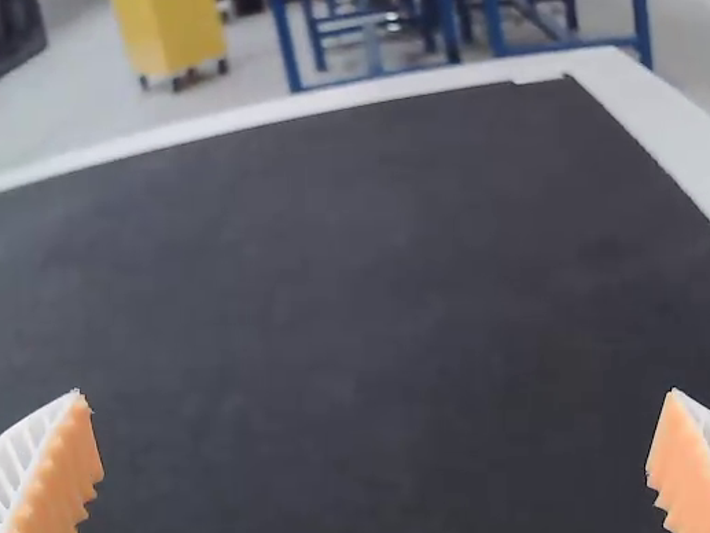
What is the range offset of the spot at <335, 228> behind the spot at <585, 309> (centimetres)? Answer in JSON.
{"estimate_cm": 17.2}
What is the range offset of the spot at <703, 22> behind the spot at <205, 268> (centimetres)? Answer in JSON.
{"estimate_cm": 326.2}
What is the range offset of the spot at <359, 188> behind the spot at <147, 478> (centimetres)? Answer in JSON.
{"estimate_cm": 29.9}
Find the real distance, not the image one, between the spot at <703, 22> and the spot at <76, 280>. In centimetres, please. Answer in JSON.
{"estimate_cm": 426.5}
From this vantage point, how far off is the spot at <76, 280> (centimetres)? Answer in JSON.
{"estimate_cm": 65.1}
Report the point-to-point distance between the spot at <585, 309> and the spot at <335, 228>. In centimetres, please. Answer in JSON.
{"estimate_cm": 24.2}
How long would a straight line from the spot at <147, 478> to the spot at <205, 268> be (centimetres)? Answer in JSON.
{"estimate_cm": 24.8}
